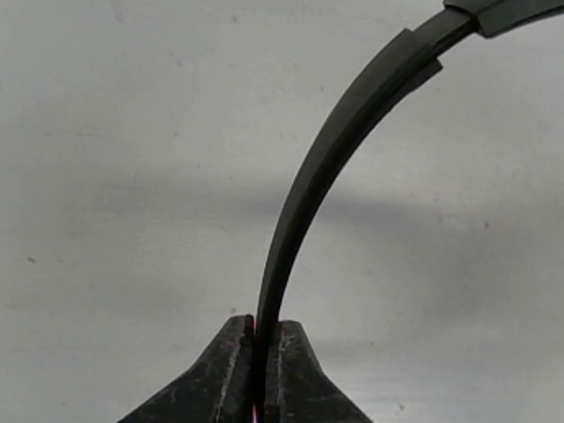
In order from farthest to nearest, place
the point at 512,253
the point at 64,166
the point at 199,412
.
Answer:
the point at 512,253, the point at 64,166, the point at 199,412

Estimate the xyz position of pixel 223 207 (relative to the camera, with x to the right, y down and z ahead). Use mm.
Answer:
(-27, -1, 306)

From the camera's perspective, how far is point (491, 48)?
328 millimetres

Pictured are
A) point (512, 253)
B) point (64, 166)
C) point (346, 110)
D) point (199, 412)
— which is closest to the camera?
point (199, 412)

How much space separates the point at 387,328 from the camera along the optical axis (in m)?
0.309

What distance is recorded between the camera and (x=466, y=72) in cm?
32.5

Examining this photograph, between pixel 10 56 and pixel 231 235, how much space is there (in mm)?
130

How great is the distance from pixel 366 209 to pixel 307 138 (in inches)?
1.74

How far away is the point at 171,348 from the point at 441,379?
5.21 inches

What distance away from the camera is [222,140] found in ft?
1.012

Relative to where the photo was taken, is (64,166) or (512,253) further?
(512,253)

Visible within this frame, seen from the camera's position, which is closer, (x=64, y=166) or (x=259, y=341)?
(x=259, y=341)

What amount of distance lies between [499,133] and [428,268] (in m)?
0.077

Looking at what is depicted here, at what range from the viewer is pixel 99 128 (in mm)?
302

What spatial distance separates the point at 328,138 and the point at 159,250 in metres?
0.199

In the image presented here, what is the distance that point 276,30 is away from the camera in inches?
12.44

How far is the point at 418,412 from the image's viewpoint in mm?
308

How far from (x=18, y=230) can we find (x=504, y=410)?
24.9 centimetres

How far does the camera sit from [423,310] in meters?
0.312

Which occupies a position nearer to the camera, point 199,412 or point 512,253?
point 199,412

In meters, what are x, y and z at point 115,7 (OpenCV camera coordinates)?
(-0.077, -0.095, 0.308)

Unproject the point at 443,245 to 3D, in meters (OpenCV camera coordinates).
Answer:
(0.080, 0.017, 0.316)

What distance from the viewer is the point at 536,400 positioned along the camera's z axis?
0.315 meters
